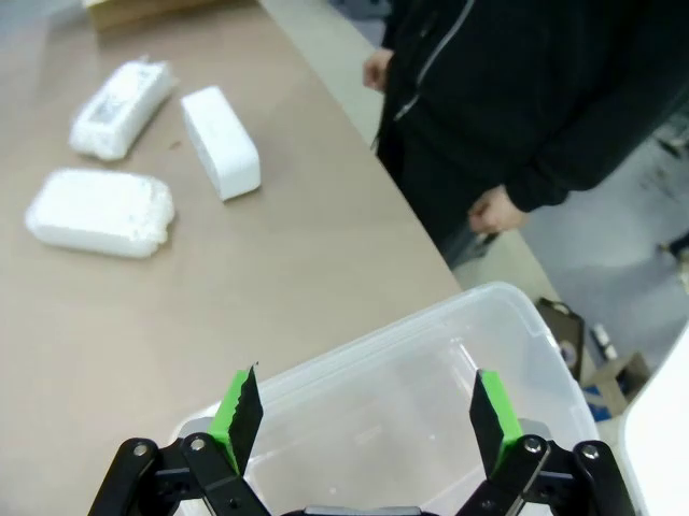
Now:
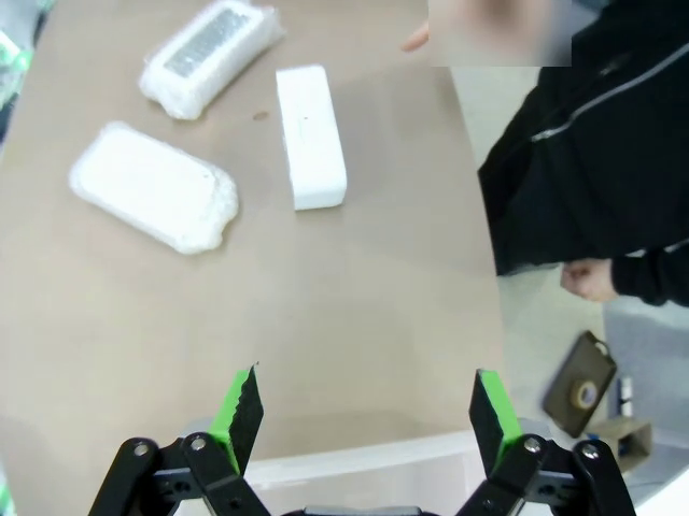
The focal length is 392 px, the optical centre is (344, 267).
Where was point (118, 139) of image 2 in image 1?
[63, 179]
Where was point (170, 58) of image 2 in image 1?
[92, 113]
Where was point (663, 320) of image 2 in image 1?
[607, 263]
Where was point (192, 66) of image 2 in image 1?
[112, 114]
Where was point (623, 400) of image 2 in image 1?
[604, 346]
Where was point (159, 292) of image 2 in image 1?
[121, 302]
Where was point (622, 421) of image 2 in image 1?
[612, 364]
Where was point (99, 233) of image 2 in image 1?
[57, 270]
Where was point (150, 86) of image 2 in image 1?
[80, 139]
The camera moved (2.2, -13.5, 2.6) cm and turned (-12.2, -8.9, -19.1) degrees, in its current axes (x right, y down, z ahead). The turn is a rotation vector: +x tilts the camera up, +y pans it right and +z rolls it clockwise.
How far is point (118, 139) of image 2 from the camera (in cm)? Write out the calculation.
In image 1: (63, 179)
Lens distortion: too large to triangulate
Depth by eye ≈ 32.1 cm
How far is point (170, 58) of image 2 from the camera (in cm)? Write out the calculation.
In image 1: (92, 113)
Lens distortion: too large to triangulate
Depth by eye ≈ 34.6 cm
